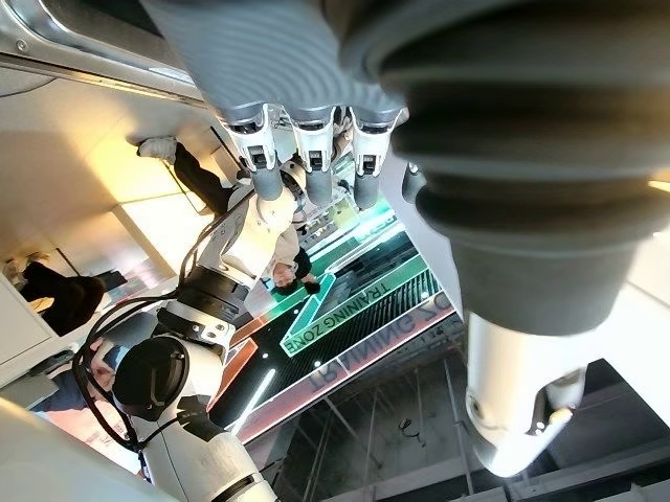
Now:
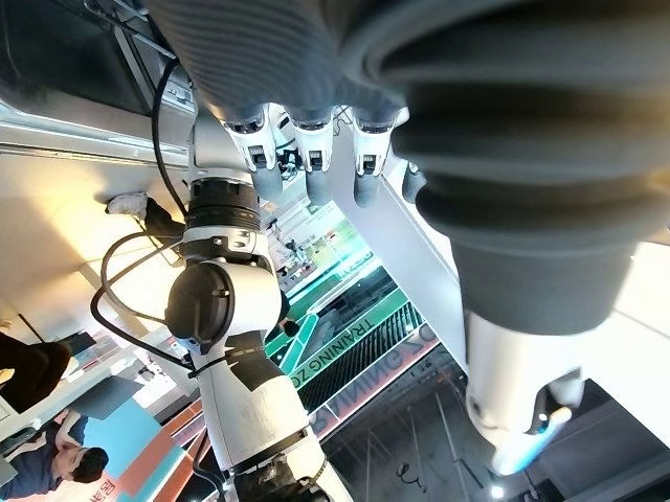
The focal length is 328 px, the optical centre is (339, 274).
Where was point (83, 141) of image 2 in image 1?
[128, 75]
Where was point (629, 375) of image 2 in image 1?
[643, 358]
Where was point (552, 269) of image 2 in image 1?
on the gripper
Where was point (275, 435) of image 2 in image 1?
moved
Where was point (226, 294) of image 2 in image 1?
moved
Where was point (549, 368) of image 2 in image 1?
on the gripper
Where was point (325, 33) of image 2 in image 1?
on the gripper
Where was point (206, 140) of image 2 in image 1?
hidden
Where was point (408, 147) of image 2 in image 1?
on the gripper
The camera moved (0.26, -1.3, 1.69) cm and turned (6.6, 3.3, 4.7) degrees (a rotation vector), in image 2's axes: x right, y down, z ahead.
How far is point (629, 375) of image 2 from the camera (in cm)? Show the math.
Same point in image 1: (643, 358)
Lens distortion: small
Corrected for the turn = (643, 358) rotated by (-6.6, -3.3, -4.7) degrees = (625, 370)
Shift in y = 370 - 375 = -5 px, too small to triangulate
Estimated depth ≈ 110.8 cm
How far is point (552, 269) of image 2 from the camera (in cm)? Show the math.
Same point in image 1: it moves with the camera, so can't triangulate
Estimated depth ≈ 6.5 cm
